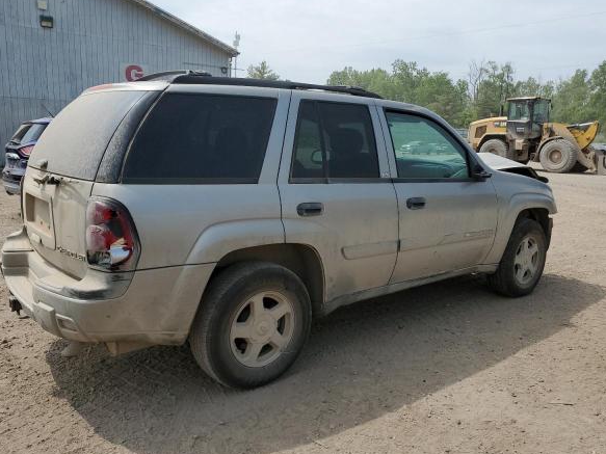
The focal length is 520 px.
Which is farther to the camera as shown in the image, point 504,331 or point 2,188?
point 2,188

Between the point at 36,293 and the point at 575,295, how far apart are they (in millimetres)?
4883

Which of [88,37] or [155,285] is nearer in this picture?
[155,285]

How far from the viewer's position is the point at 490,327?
4354 mm

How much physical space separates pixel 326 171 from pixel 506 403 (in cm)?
183

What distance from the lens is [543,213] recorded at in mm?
5334

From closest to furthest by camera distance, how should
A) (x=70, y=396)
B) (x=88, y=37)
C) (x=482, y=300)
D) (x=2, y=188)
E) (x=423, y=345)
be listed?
1. (x=70, y=396)
2. (x=423, y=345)
3. (x=482, y=300)
4. (x=2, y=188)
5. (x=88, y=37)

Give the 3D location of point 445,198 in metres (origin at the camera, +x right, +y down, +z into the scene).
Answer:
(1.15, -0.23, 4.19)

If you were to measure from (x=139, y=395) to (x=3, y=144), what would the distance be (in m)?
16.8

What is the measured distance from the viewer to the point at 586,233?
28.0ft

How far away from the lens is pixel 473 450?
8.90 feet

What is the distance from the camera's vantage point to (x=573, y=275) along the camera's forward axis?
601 cm

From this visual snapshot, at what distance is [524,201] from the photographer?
16.2ft

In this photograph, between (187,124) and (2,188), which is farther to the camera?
(2,188)

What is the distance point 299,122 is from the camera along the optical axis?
3.44m

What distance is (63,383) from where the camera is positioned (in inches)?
129

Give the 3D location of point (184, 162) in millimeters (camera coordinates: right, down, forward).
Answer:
(-670, -365, 2901)

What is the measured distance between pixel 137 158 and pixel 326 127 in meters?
1.39

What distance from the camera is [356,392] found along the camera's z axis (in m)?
3.25

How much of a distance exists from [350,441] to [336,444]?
8 centimetres

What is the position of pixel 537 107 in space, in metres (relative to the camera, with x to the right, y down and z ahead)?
(9.33, -4.76, 20.57)

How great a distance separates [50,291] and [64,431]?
0.76m

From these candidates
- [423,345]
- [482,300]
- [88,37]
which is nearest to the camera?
[423,345]
